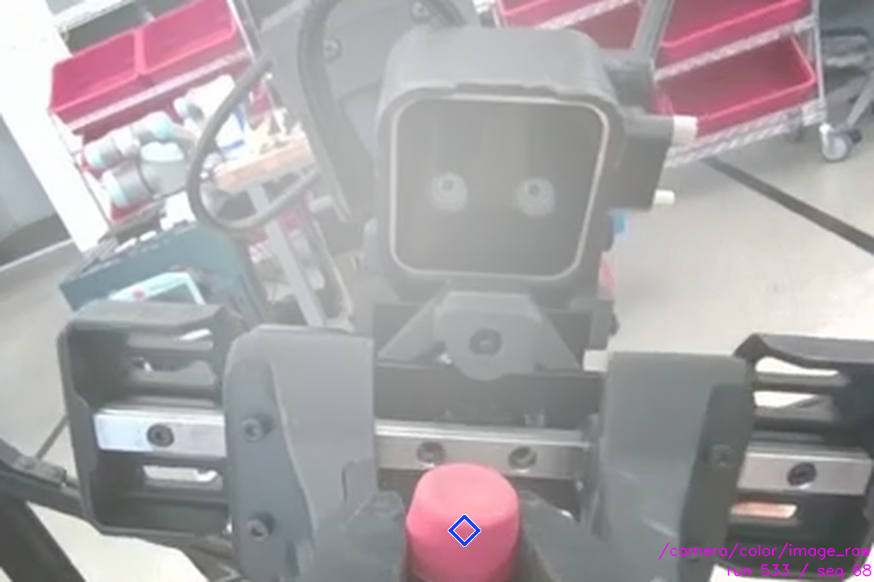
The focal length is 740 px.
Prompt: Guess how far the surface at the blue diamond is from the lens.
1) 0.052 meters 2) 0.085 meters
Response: 2)

